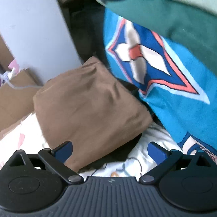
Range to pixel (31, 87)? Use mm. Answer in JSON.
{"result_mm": 466}

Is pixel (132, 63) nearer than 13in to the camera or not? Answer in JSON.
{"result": true}

